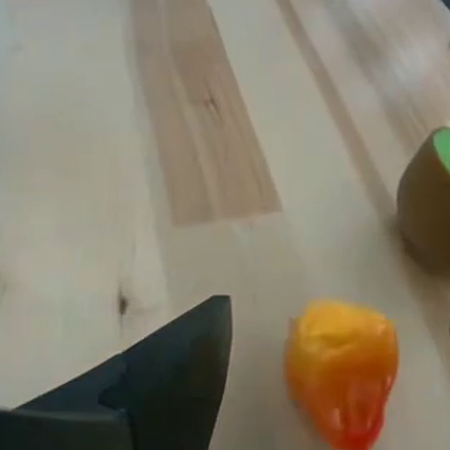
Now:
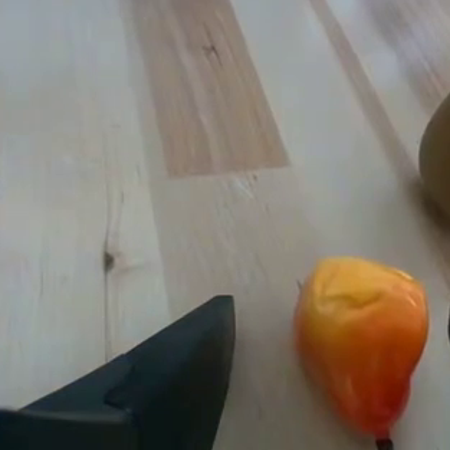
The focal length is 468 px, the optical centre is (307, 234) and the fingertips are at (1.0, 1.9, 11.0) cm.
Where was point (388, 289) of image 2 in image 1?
[364, 330]
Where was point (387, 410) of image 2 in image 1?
[364, 433]
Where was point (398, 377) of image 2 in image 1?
[374, 405]
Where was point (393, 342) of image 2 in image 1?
[368, 375]
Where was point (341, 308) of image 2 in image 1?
[322, 347]
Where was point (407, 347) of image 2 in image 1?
[381, 379]
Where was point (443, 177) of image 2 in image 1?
[415, 222]
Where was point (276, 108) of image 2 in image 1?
[270, 157]
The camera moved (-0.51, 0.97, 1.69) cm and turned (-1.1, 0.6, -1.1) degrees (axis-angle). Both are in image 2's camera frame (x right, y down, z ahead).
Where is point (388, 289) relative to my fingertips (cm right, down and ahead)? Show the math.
In image 1: (364, 330)
Lens distortion: small
Without the rotation = (364, 330) rotated by (1.1, -0.6, 1.1) degrees = (357, 322)
Shift in y = 322 - 289 = 33 px
Pixels from centre = 322 - 234 = 88 px
Depth = (focal length · move down - pixels from centre · move ahead) / shift = (468 · 0.97 - 88 · 1.69) / 33 = (453.96 - 148.72) / 33 = 305.24 / 33 = 9.2 cm
Right of the camera = (x - centre x) · depth / focal length = (388 - 307) · 9.2 / 468 = 1.6 cm
Down from the camera = (y - centre y) · depth / focal length = (289 - 234) · 9.2 / 468 = 1.1 cm
From the fingertips = (right, down, depth) - fingertips = (1.6, 1.1, 9.2) - (1.0, 1.9, 11.0) = (0.6, -0.8, -1.8) cm
Between the fingers? maybe
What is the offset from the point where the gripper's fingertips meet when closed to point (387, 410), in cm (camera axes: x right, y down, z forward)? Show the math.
In image 1: (364, 433)
Lens distortion: small
Without the rotation = (364, 433) rotated by (1.1, -0.6, 1.1) degrees = (355, 423)
Shift in x = 355 - 387 = -32 px
Pixels from centre = 355 - 307 = 48 px
Depth = (focal length · move right - pixels from centre · move ahead) / shift = (468 · (-0.51) - 48 · 1.69) / (-32) = (-238.68 - 81.12) / (-32) = -319.8 / (-32) = 10.0 cm
Right of the camera = (x - centre x) · depth / focal length = (387 - 307) · 10.0 / 468 = 1.7 cm
Down from the camera = (y - centre y) · depth / focal length = (410 - 234) · 10.0 / 468 = 3.8 cm
From the fingertips = (right, down, depth) - fingertips = (1.7, 3.8, 10.0) - (1.0, 1.9, 11.0) = (0.7, 1.9, -1.0) cm
Between the fingers? maybe
